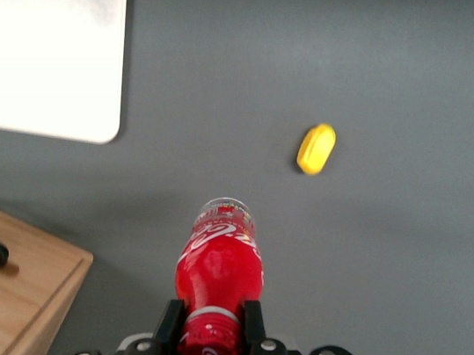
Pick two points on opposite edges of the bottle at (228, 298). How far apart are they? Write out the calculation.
Real span ~ 3.7 cm
Edge pixels: (179, 298), (256, 299)
Span in the image = sqrt((256 - 179)**2 + (299 - 298)**2) = 77 px
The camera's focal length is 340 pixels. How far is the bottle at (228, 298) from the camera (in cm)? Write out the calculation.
Distance from the camera = focal length * real span / span in the image = 340 * 3.7 / 77 = 16.3 cm
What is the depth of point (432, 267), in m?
0.657
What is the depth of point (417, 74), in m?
0.536
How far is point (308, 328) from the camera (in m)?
0.690
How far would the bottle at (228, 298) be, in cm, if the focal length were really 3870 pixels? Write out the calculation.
Distance from the camera = focal length * real span / span in the image = 3870 * 3.7 / 77 = 186.0 cm
